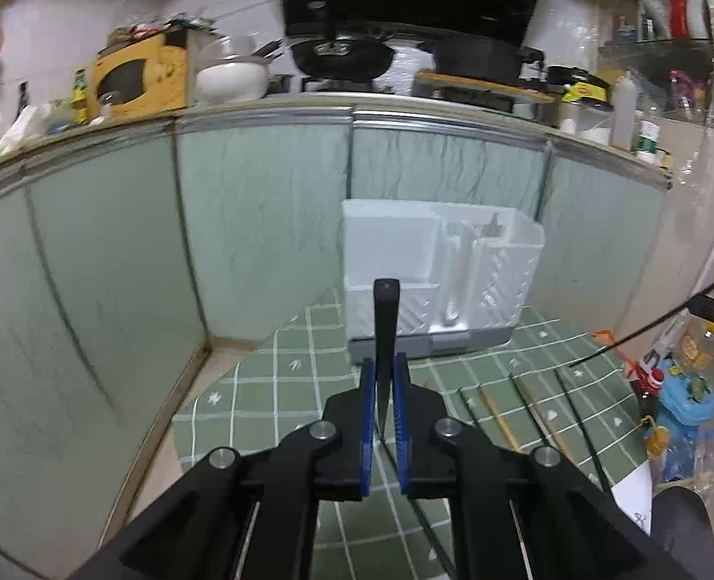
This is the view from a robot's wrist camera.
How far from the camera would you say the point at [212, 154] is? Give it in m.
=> 0.669 m
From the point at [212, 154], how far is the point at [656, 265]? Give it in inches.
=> 48.7 in
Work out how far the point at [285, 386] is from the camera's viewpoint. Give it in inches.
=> 14.0 in
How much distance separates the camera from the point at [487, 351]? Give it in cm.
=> 41.9 cm
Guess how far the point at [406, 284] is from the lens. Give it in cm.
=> 35.4 cm
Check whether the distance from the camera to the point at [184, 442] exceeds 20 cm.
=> Yep
